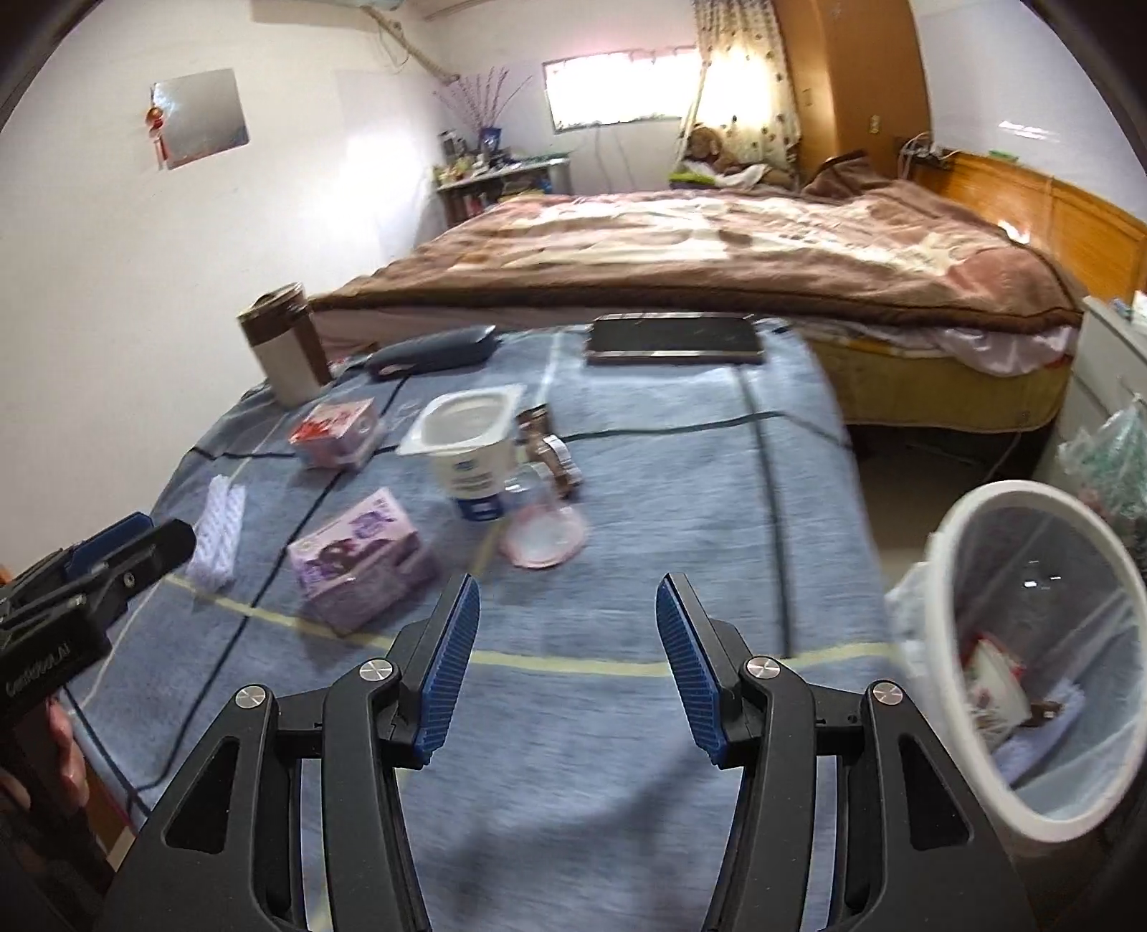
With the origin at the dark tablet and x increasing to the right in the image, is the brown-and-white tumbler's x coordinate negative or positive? Negative.
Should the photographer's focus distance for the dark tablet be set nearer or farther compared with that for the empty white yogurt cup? Farther.
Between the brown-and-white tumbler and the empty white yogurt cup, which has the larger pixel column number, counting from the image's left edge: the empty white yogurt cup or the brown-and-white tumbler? The empty white yogurt cup.
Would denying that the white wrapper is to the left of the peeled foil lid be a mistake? Yes.
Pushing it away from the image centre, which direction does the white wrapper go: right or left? Left.
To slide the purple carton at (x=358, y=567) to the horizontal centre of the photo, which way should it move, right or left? Right.
